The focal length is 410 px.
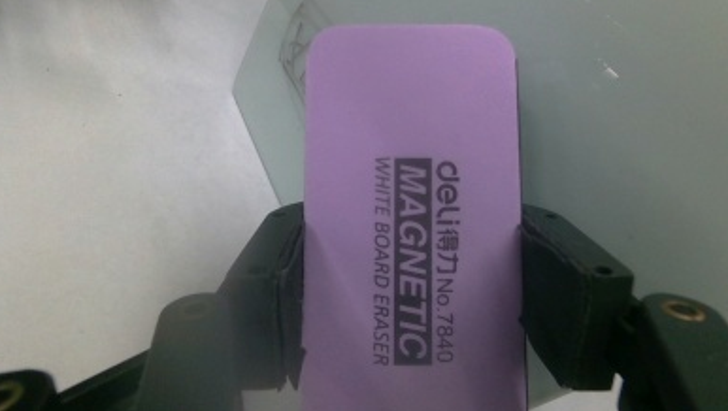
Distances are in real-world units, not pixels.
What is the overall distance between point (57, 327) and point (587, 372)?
0.183 m

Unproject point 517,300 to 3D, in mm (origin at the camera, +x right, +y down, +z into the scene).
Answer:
(32, 20, 83)

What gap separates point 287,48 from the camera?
7.83 inches

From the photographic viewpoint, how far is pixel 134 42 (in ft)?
0.845

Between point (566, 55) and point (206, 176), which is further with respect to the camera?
point (206, 176)

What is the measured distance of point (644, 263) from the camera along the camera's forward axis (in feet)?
0.299

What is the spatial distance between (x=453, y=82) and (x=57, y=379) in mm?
172

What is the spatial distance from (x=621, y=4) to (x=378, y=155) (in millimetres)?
69

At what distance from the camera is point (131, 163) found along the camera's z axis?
208 mm

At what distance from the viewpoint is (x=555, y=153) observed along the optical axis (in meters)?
0.106

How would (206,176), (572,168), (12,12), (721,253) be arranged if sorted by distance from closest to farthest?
(721,253), (572,168), (206,176), (12,12)

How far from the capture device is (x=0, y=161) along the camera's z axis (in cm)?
19.6

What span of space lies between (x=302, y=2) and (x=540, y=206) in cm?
14.6

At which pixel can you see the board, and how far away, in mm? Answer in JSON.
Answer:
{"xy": [636, 125], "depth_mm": 92}

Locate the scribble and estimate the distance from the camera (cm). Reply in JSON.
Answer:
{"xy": [291, 40], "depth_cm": 19.6}

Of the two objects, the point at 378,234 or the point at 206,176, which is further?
the point at 206,176

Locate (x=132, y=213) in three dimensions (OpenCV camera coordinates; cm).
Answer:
(-10.8, 0.4, 19.3)

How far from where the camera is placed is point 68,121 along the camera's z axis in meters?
0.215

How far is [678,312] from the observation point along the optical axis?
0.063m

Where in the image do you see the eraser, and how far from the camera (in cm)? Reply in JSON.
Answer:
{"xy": [412, 172], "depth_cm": 8.4}
